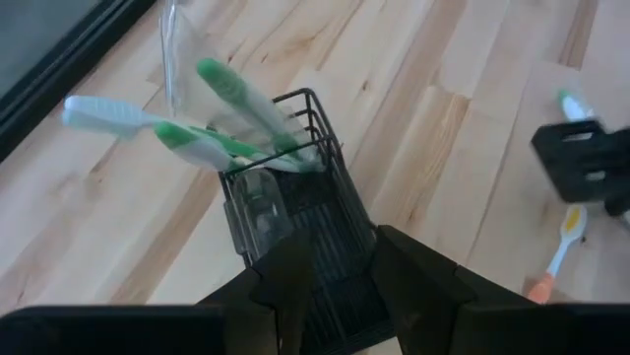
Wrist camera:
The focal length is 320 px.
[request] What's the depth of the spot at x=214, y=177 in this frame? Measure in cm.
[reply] 30.3
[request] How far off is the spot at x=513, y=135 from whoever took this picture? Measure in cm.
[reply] 29.7
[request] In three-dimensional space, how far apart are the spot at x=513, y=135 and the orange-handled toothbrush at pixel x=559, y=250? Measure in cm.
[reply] 10.8
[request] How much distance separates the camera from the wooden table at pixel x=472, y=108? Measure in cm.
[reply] 31.2
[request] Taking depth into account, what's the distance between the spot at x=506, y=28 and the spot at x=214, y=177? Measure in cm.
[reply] 35.2
